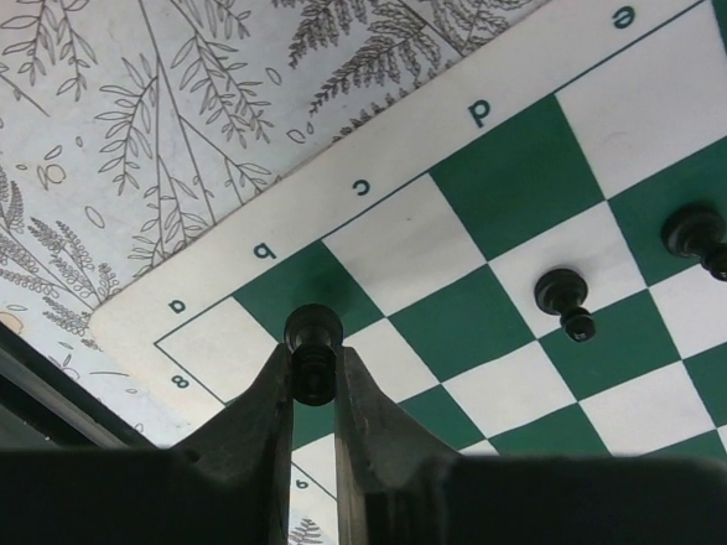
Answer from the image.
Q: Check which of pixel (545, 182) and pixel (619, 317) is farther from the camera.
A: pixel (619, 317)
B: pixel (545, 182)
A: A
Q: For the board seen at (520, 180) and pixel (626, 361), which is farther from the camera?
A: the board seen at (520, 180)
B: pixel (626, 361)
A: B
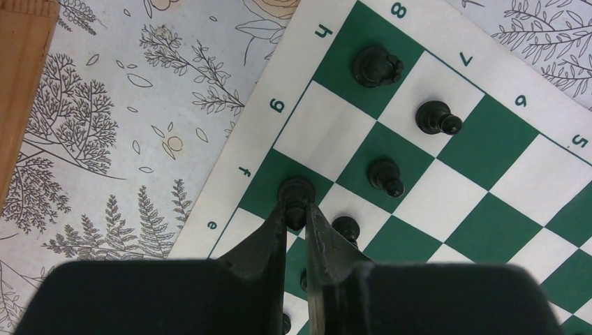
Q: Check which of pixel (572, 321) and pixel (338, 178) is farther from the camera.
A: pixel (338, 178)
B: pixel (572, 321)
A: B
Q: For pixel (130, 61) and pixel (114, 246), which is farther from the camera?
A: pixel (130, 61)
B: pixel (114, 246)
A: B
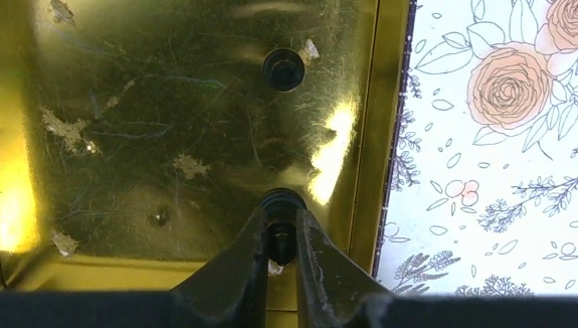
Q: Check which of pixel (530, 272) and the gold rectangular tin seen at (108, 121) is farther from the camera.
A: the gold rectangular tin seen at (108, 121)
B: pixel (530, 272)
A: B
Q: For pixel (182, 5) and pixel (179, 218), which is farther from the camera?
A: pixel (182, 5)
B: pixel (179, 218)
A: B
